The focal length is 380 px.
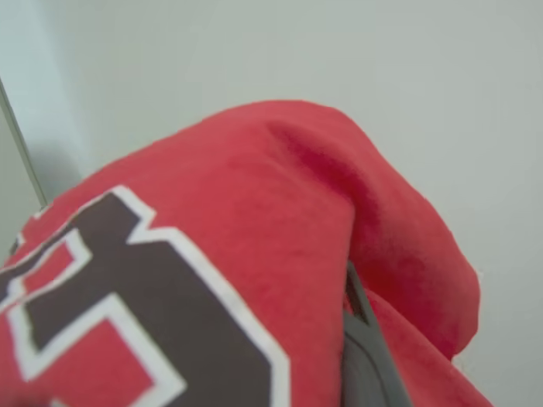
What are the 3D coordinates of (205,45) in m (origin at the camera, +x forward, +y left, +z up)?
(0.621, 0.101, 0.242)

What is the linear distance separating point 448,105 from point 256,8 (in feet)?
0.98

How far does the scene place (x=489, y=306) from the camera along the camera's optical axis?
20.02 inches

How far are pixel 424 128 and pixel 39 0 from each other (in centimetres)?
66.7

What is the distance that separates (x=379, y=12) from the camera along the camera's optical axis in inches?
19.53

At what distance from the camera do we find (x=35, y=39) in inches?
28.99

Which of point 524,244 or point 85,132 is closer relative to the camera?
point 524,244

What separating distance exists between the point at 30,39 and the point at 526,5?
784 millimetres

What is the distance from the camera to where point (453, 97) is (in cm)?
46.8

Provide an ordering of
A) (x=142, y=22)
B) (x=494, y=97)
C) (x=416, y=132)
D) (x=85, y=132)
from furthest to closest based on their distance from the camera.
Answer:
(x=85, y=132) > (x=142, y=22) > (x=416, y=132) > (x=494, y=97)

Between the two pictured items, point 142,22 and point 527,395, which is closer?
point 527,395

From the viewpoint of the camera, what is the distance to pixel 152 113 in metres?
0.71

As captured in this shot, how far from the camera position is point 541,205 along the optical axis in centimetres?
43.4

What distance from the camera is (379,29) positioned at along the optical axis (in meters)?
0.50

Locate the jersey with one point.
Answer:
[217, 244]

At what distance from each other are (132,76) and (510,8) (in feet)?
1.92

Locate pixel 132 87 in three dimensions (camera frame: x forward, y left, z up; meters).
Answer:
(0.713, 0.240, 0.199)

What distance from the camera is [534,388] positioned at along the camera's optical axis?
0.50 meters
